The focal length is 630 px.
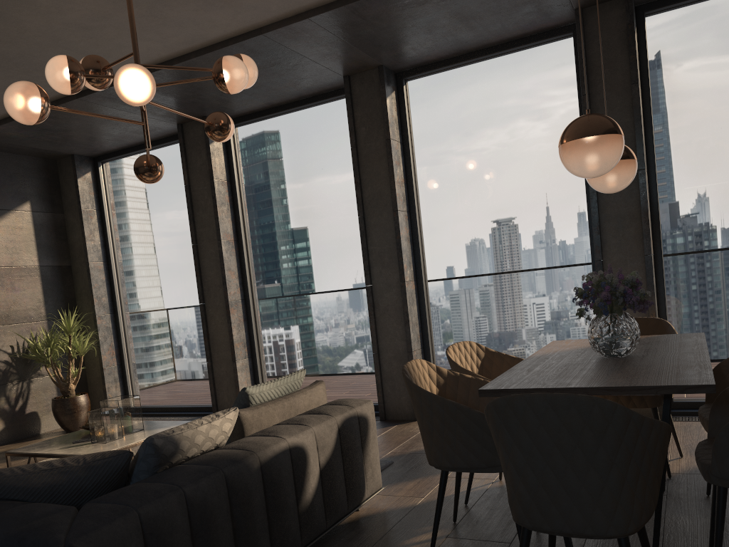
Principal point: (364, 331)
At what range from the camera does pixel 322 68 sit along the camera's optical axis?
5144mm

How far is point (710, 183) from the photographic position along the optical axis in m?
4.50

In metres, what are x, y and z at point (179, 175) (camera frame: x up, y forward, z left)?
(1.66, 6.72, 1.98)

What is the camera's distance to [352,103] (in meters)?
5.40

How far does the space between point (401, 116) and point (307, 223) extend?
1.34m

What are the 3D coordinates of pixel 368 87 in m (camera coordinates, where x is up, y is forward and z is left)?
(2.06, 5.33, -0.03)

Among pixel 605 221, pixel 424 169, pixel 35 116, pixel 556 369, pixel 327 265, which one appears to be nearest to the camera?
pixel 556 369

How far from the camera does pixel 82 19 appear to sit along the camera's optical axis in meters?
3.97

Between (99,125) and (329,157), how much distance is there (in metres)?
2.26

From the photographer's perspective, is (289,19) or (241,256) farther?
(241,256)

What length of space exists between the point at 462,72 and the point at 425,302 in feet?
6.37

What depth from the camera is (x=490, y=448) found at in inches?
99.2

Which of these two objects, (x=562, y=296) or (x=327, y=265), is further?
(x=327, y=265)

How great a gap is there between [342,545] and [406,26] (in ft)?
11.7

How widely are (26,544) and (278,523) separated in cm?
101

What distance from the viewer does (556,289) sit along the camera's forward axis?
5068mm

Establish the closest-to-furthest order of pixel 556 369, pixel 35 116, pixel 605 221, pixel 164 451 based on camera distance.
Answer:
1. pixel 164 451
2. pixel 556 369
3. pixel 35 116
4. pixel 605 221

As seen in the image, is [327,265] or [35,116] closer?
[35,116]

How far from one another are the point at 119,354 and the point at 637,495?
6644 millimetres

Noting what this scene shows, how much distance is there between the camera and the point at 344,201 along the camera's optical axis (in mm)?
5853

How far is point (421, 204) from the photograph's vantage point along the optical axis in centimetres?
551

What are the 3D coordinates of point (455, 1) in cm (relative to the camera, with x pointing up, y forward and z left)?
(219, 416, -60)

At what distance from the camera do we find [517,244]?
5.17m
